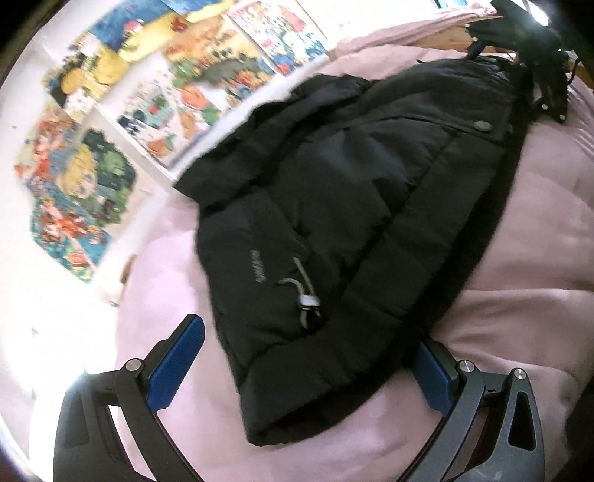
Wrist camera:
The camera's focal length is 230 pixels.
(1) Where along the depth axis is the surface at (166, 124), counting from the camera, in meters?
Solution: Approximately 0.568 meters.
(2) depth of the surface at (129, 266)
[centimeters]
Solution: Somewhere near 62.3 centimeters.
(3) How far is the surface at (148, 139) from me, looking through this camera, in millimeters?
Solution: About 557 millimeters.
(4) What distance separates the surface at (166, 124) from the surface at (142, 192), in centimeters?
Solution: Best guess: 23.7 centimeters.
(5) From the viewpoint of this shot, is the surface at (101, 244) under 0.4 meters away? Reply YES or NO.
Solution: NO
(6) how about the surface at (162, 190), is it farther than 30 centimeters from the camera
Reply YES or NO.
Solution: YES
